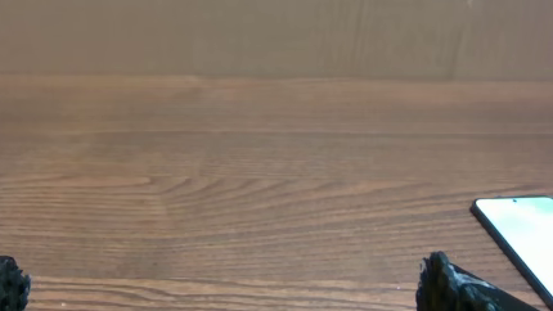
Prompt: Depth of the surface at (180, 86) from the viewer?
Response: about 57.2 centimetres

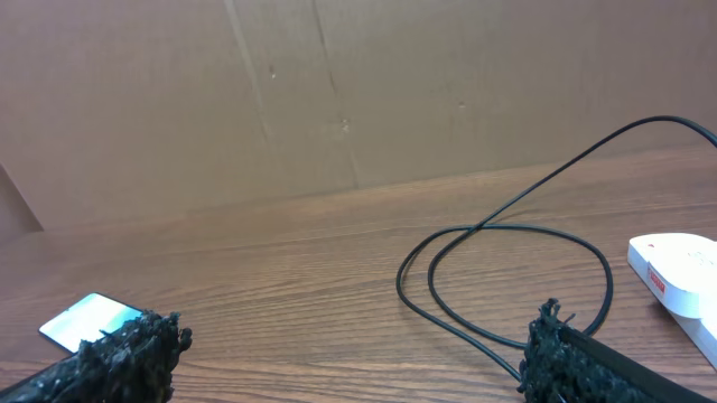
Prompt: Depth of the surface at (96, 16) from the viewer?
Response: about 62.7 centimetres

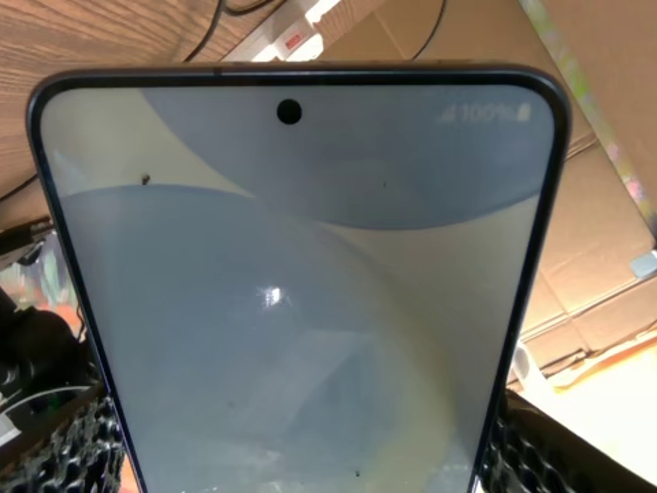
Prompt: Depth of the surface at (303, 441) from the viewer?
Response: about 9.0 centimetres

